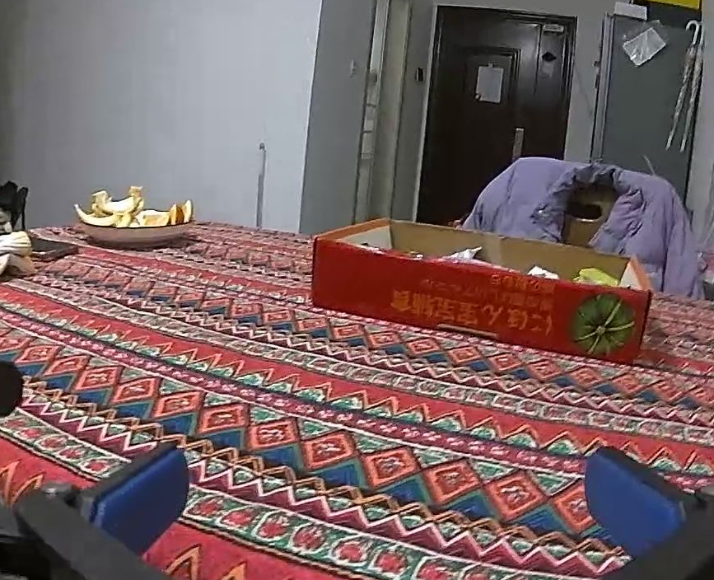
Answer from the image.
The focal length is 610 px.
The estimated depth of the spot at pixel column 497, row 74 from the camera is 474.8 centimetres.
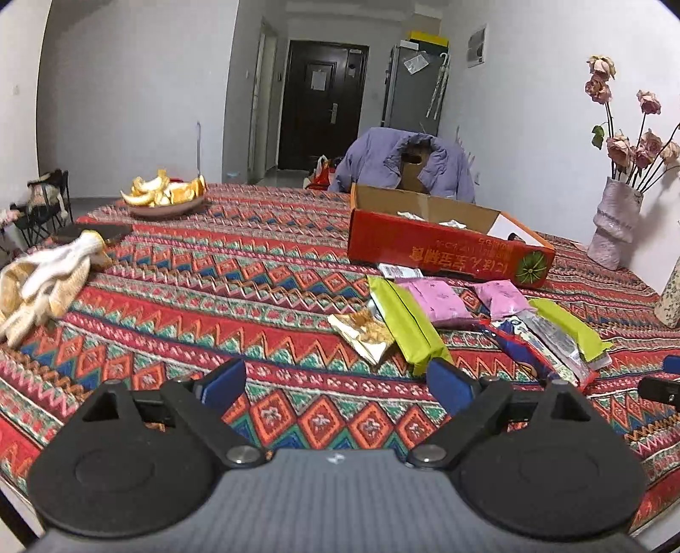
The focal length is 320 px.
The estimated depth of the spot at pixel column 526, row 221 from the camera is 128.9 centimetres.
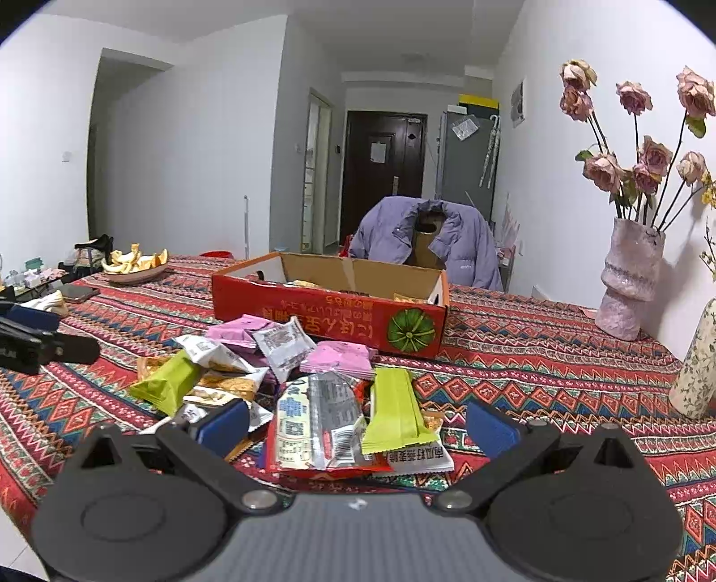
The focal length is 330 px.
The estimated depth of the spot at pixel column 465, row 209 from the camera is 123.1 centimetres.
